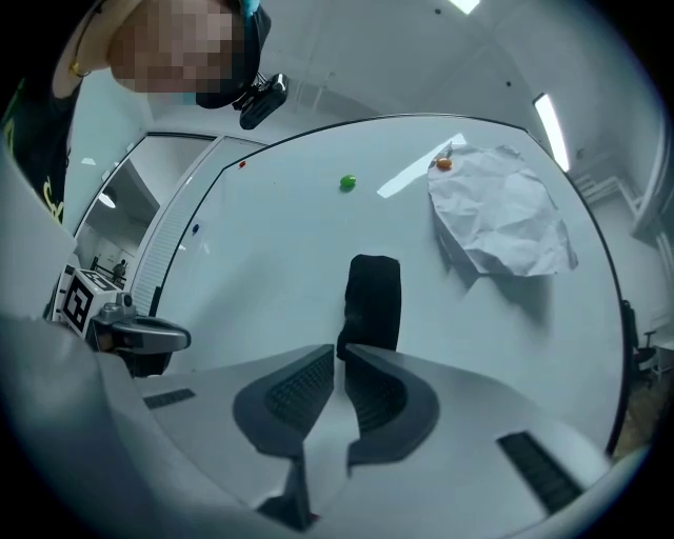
How far does the camera sit from the spot at pixel column 239, row 324?
=> Its depth is about 22.9 cm.
Ranking the spot at pixel column 452, row 282 and the spot at pixel column 422, row 176 by distance from the camera, which comes out farther?
=> The spot at pixel column 422, row 176, by depth.
The spot at pixel column 318, row 223 is how far from the camera?
=> About 25.7 cm from the camera.
does the spot at pixel column 338, row 404 sit further than 7.3 cm away from the lens
(yes/no)
=> Yes.
